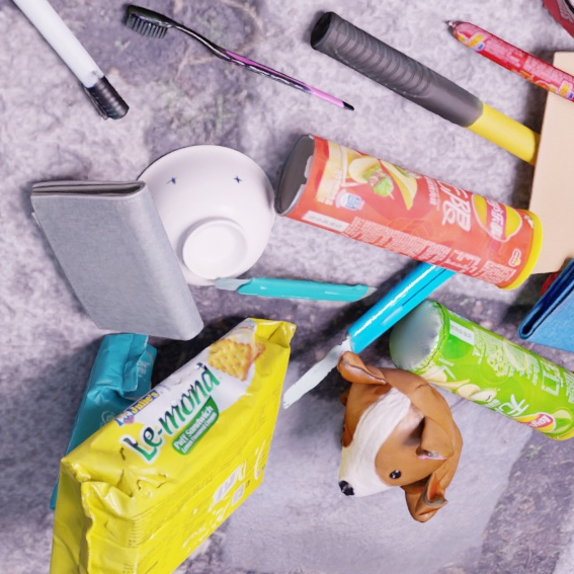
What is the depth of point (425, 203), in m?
0.719
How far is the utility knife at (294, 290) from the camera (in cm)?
76.2
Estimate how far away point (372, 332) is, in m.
0.800
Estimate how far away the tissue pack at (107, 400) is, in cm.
73.8
